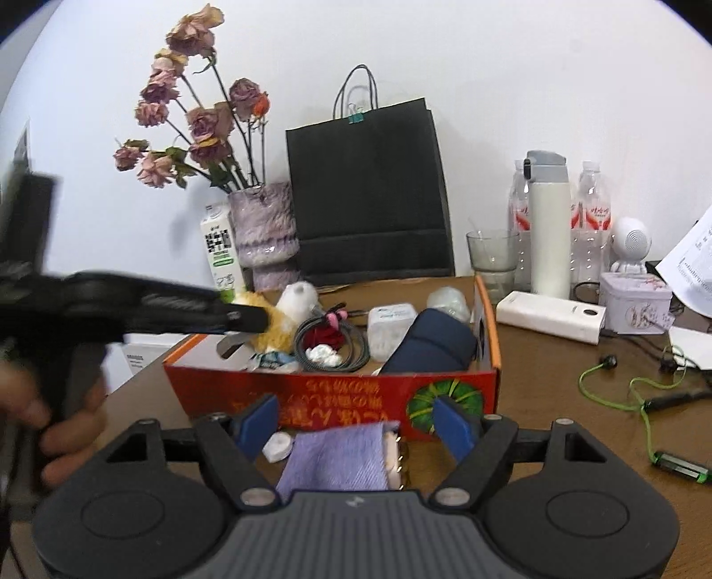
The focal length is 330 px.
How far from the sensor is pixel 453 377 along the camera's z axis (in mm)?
220

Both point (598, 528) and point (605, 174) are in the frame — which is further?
point (605, 174)

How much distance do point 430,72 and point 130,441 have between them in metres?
0.628

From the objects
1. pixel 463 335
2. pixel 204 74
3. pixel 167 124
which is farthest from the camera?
pixel 167 124

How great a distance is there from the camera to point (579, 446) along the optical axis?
72mm

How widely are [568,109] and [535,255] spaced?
29.3 centimetres

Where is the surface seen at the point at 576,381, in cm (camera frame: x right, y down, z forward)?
(22.3, 6.2, 27.9)

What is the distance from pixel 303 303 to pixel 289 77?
0.471m

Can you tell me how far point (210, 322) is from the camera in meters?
0.163

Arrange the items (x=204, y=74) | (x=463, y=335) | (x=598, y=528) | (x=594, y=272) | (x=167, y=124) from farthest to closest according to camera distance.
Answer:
(x=167, y=124) → (x=204, y=74) → (x=594, y=272) → (x=463, y=335) → (x=598, y=528)

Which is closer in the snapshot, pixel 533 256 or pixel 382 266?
pixel 533 256

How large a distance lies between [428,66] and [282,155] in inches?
13.15

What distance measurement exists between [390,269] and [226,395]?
32.5cm

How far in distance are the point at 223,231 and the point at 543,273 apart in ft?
1.882

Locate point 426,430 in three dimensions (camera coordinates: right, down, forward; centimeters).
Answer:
(5.4, 8.7, 24.8)

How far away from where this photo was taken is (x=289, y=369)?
0.357m

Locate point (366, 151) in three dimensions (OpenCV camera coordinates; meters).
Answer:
(0.014, -0.256, 0.458)

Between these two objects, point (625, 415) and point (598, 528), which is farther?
point (625, 415)

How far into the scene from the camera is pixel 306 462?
23.5 cm

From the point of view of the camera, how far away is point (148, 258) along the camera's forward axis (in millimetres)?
842

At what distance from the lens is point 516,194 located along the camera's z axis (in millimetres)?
481

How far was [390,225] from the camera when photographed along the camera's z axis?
490mm

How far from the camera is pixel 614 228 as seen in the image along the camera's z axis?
423 mm
